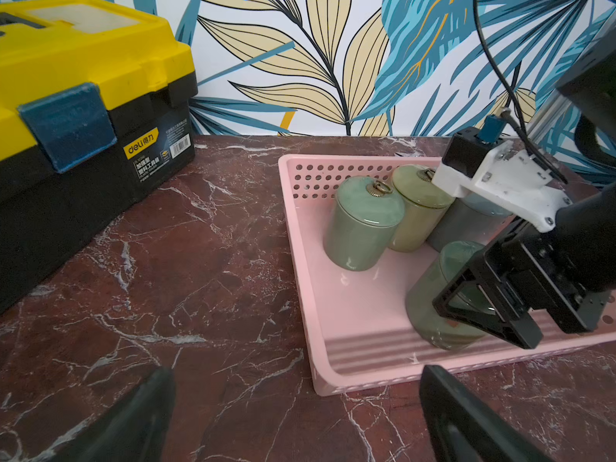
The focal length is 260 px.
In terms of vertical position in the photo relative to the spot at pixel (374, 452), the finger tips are further up.
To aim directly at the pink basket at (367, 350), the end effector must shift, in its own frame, down.
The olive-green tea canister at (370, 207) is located 21.3 centimetres from the end effector's fingertips.
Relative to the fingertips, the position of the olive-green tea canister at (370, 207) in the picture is higher.
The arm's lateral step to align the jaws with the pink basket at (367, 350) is 7.5 centimetres right.
